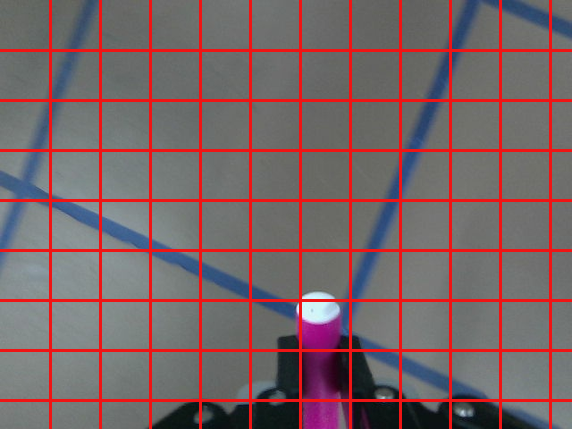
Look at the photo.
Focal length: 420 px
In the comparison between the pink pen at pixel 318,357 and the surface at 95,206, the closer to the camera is the pink pen at pixel 318,357.
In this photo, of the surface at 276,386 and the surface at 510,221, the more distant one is the surface at 510,221.
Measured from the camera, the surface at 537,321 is 11 inches away.
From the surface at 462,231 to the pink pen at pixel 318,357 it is 7 inches.
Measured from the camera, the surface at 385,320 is 11 inches away.
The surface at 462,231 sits 11 inches from the camera.
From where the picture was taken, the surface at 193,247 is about 11 inches away.
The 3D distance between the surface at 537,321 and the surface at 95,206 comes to 12 inches.
